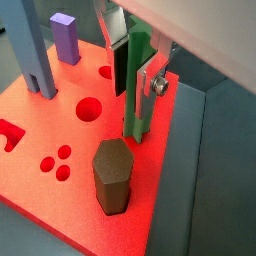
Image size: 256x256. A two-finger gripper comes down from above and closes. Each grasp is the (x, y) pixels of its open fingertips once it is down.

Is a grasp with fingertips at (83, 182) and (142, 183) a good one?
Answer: Yes

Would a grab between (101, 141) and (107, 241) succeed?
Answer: Yes

